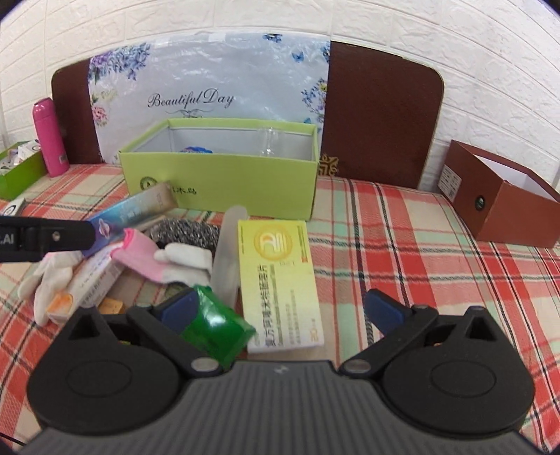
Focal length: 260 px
How wide does the yellow box measure? Report lengths in inches. Digits only. 2.6
hey which is further back, the yellow box or the plaid bench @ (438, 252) plaid bench
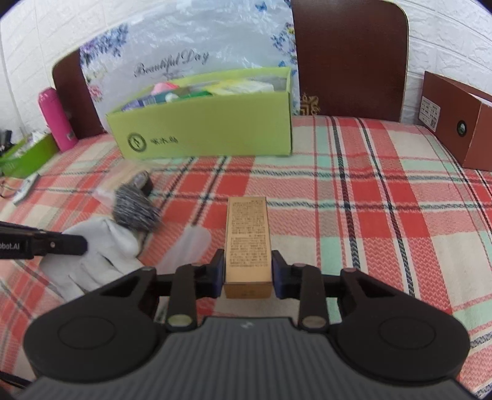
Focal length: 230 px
How wide does the tan cardboard box measure? Report lengths in inches. Digits only. 1.1
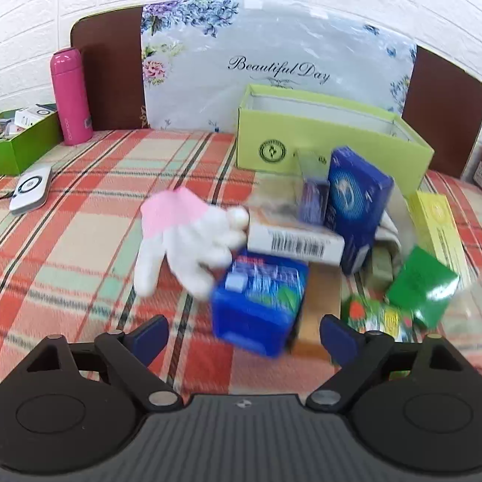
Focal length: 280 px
How wide does the blue packet measure? Report lengths in inches. Digits only. 2.2
